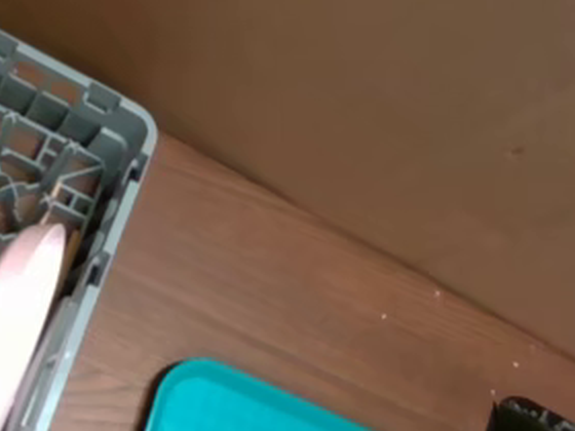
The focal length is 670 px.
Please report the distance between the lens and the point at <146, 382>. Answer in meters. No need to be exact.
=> Roughly 0.58 meters from the viewpoint.
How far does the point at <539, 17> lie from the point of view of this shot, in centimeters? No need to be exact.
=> Depth: 46 centimeters.
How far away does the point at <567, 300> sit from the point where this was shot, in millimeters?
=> Estimated at 779 millimeters.
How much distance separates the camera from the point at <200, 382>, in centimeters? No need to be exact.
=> Close to 61 centimeters.
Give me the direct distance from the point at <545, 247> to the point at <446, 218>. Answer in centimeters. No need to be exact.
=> approx 10 centimeters
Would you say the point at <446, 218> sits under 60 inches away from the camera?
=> Yes.
